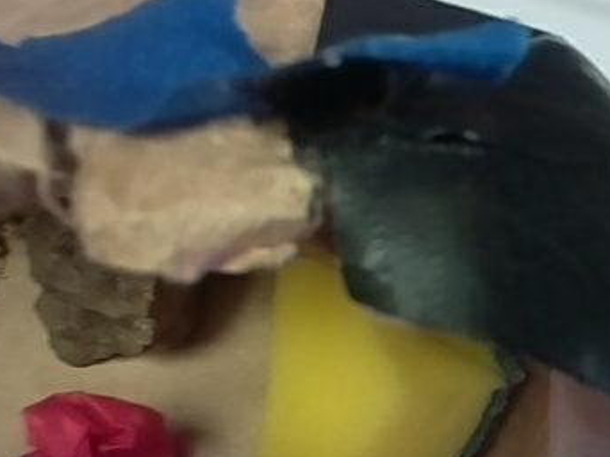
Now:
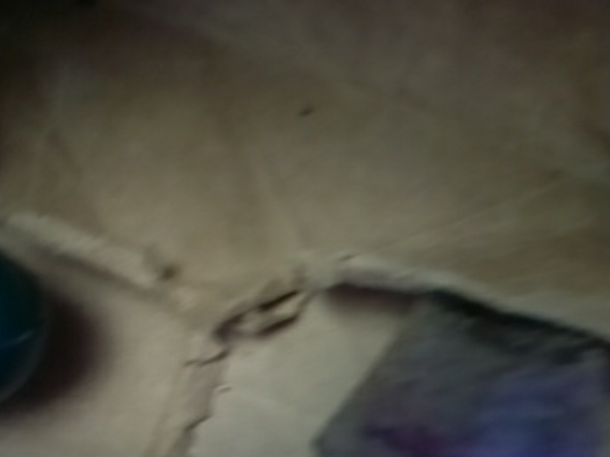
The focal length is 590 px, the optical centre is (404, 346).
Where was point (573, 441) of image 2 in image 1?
[129, 281]
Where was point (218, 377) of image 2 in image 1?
out of view
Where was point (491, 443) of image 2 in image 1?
[66, 281]
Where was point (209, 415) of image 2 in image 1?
out of view
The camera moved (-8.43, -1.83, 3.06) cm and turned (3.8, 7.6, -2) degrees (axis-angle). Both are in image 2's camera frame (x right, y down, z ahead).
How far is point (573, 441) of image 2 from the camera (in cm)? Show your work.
Same point in image 1: (129, 281)
Lens distortion: small
Without the rotation = (129, 281) rotated by (-3.8, -7.6, 2) degrees = (31, 305)
Shift in x = 31 - 573 = -542 px
Pixels from centre = 31 - 404 = -373 px
Depth = (focal length × move right - pixels from centre × move ahead) / shift = (590 × (-8.43) - (-373) × 3.06) / (-542) = (-4973.7 - (-1141.38)) / (-542) = -3832.32 / (-542) = 7.1 cm
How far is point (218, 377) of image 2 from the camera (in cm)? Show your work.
Same point in image 1: out of view, so can't triangulate
Depth by eye ≈ 9.2 cm
